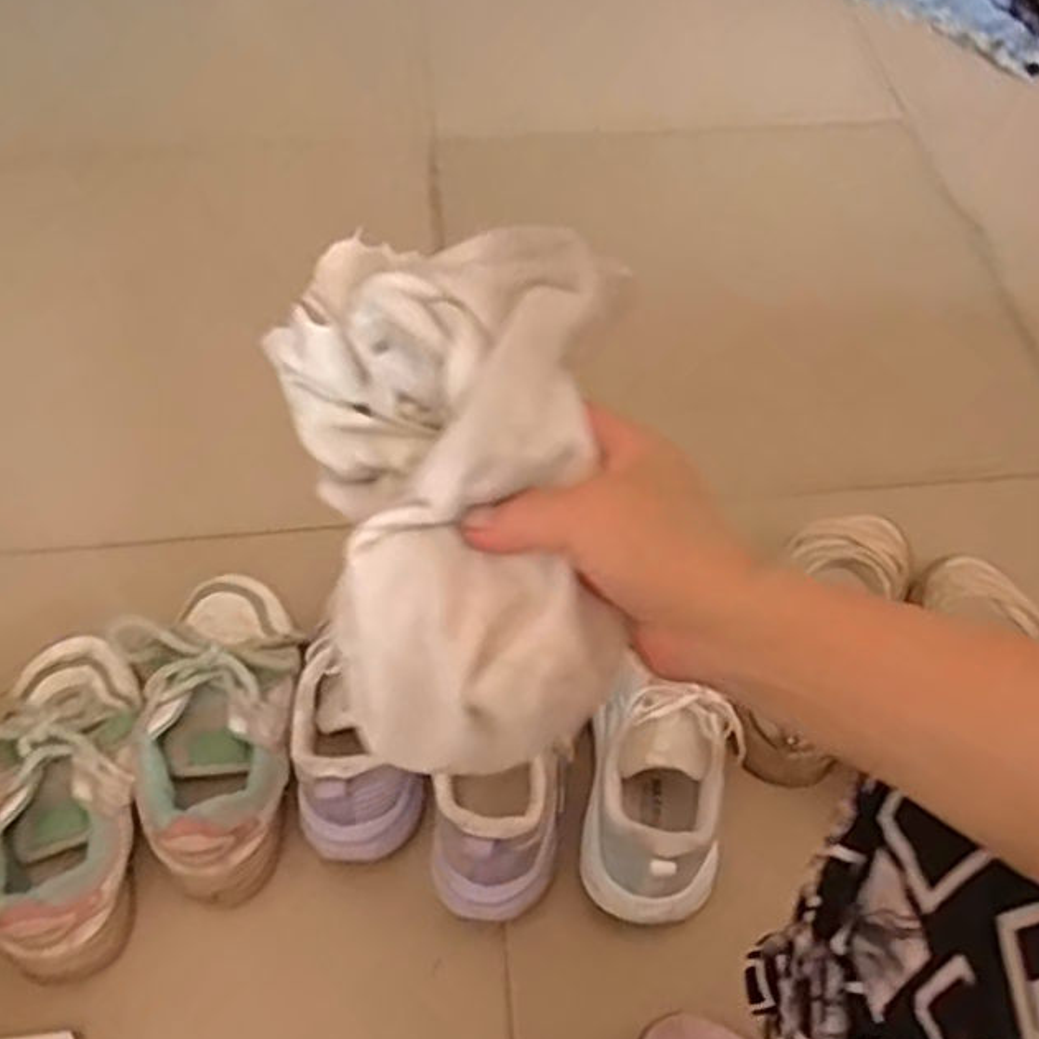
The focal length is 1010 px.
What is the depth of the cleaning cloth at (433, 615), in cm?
36.6
